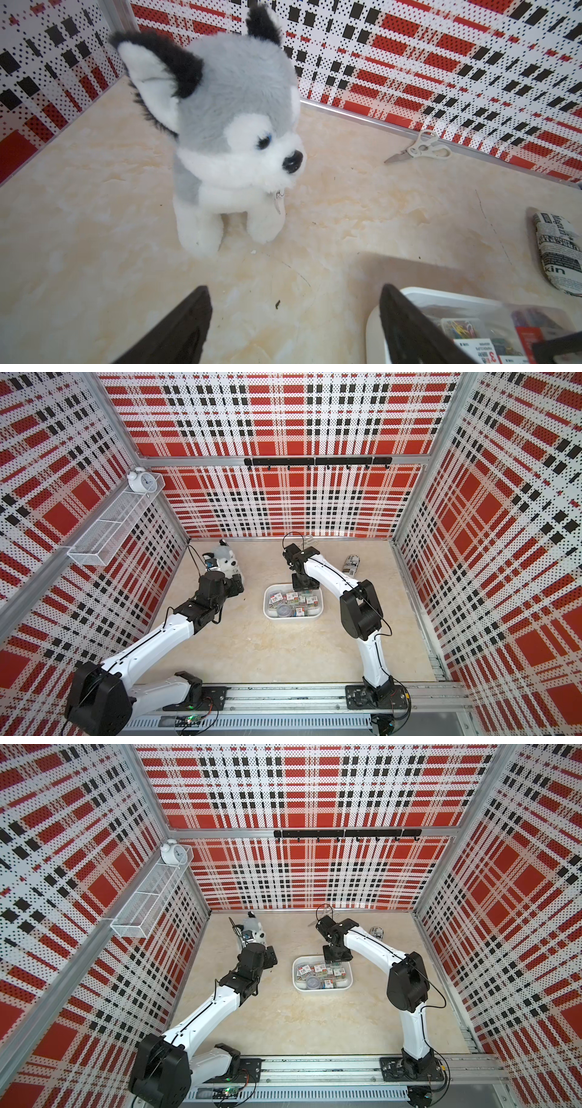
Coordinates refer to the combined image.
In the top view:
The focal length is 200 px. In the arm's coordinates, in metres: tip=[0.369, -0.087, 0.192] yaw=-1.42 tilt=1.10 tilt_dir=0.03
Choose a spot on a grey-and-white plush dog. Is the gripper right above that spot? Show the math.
Grey-and-white plush dog: pixel (232, 126)
Going straight down, the gripper lands at: (259, 320)
Error right in the picture: about -0.042 m
Error up in the picture: about 0.085 m
Picture right, in the arm's axes = (cos(yaw), sin(yaw)) = (cos(-1.42), sin(-1.42)) = (0.150, -0.989)
Picture up, in the arm's axes = (-sin(yaw), cos(yaw)) = (0.989, 0.150)
Move = error right * picture right + error up * picture up = -0.042 * (0.150, -0.989) + 0.085 * (0.989, 0.150) = (0.078, 0.054) m
New position = tip + move = (0.369, -0.087) + (0.078, 0.054) = (0.447, -0.033) m
Length of the move = sqrt(0.078^2 + 0.054^2) = 0.095 m
Lined up (within 0.02 m)? 0.095 >= 0.02, so no
